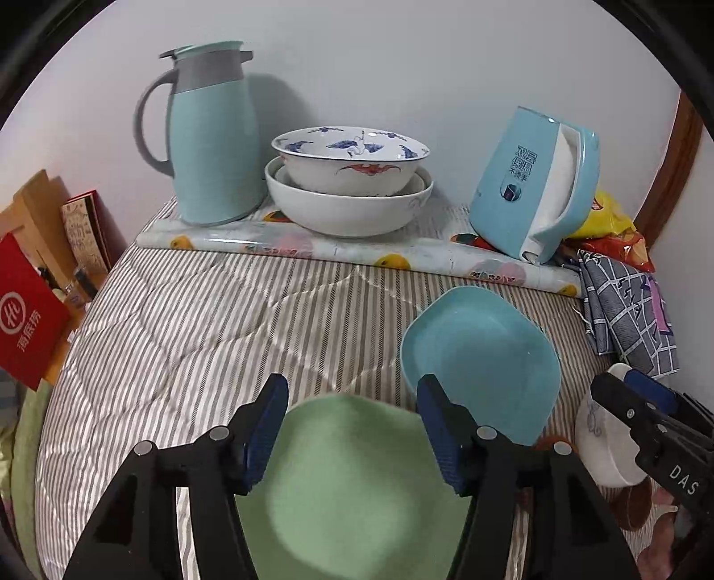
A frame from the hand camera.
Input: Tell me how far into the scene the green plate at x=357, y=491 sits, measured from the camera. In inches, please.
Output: Approx. 5.9 inches.
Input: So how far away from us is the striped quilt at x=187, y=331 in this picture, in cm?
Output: Approx. 22.4 centimeters.
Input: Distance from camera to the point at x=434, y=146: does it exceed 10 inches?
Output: Yes.
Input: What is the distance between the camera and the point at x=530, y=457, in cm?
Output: Approx. 6.4 centimeters.
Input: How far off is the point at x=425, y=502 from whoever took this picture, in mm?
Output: Approx. 145 millimeters.
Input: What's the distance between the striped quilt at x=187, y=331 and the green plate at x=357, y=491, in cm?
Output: Approx. 20.0 centimeters.
